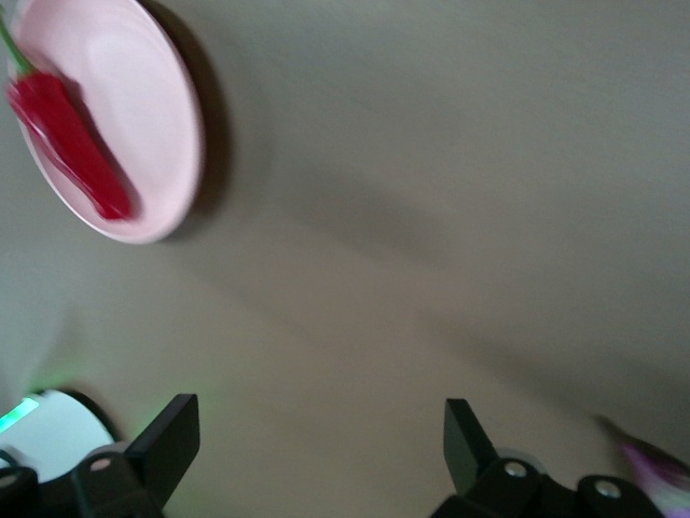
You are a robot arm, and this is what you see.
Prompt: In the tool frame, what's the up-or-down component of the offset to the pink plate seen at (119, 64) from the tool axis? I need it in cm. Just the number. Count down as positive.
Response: -20.3

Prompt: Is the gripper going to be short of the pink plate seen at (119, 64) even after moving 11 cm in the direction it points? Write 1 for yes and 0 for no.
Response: 1

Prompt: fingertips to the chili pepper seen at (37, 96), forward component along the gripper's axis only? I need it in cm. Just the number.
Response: 18.3

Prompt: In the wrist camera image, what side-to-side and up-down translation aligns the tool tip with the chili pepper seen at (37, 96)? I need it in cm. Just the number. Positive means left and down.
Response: (23.9, -18.0)

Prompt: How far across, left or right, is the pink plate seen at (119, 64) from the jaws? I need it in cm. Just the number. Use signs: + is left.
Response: 16.9

